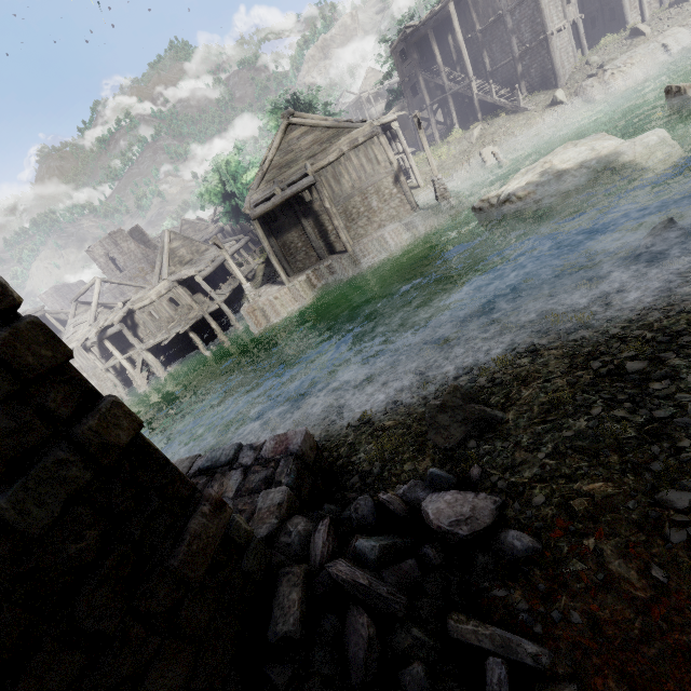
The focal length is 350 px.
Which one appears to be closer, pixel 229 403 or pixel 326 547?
pixel 326 547

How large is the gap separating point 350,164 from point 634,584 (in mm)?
23782

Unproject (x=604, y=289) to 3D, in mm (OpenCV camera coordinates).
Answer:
(5733, -1233, 7660)

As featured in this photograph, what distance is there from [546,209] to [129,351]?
3243 cm

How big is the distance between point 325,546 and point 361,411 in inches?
172

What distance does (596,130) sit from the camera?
19.3 meters

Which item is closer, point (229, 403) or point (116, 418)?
point (116, 418)

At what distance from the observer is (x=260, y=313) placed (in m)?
23.4

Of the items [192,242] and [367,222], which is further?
[192,242]

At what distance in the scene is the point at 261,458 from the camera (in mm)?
5906

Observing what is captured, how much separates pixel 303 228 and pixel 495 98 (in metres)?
19.2

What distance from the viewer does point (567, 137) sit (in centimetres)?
2025

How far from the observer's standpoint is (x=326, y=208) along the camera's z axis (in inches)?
836

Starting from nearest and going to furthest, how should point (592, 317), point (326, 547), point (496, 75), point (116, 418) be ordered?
point (116, 418) < point (326, 547) < point (592, 317) < point (496, 75)

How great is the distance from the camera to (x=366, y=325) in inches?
572

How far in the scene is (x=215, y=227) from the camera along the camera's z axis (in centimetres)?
5284

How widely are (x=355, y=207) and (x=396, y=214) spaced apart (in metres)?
2.85

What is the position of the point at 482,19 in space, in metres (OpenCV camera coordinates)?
(10.65, -25.38, 26.94)

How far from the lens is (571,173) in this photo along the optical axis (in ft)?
43.6

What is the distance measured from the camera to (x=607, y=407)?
4.57m

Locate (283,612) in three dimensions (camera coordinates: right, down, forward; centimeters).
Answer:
(-59, 254, 329)

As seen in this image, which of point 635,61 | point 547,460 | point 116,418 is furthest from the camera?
point 635,61

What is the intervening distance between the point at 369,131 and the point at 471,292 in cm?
1509
